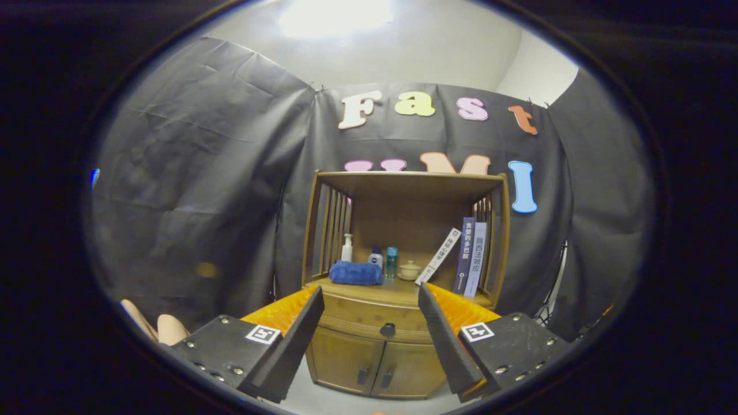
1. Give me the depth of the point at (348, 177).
0.566m
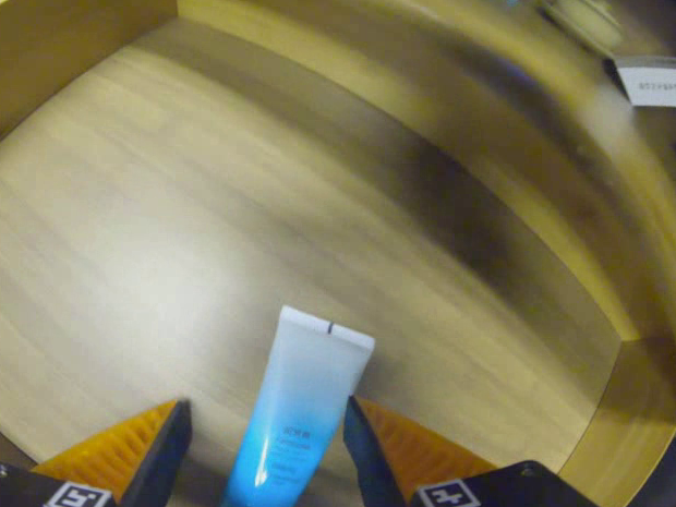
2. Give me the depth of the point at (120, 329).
0.140m
